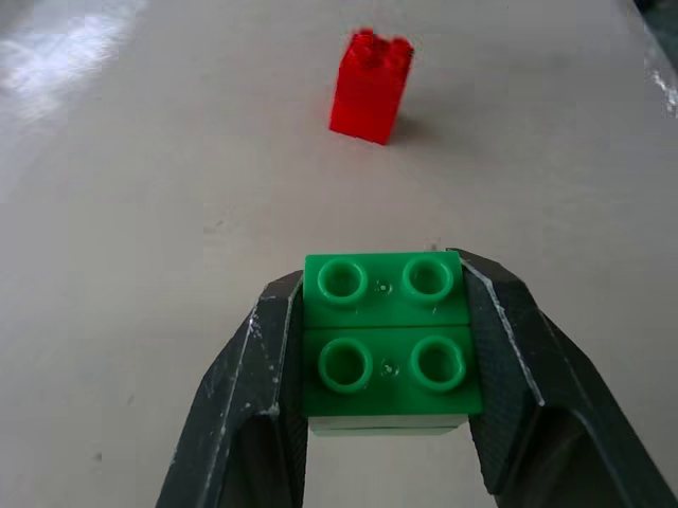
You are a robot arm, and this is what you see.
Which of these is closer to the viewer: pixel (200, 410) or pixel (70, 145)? pixel (200, 410)
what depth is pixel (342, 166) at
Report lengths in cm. 19.8 cm
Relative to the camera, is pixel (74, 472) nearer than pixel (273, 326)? no
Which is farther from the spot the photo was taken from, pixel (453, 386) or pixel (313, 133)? pixel (313, 133)
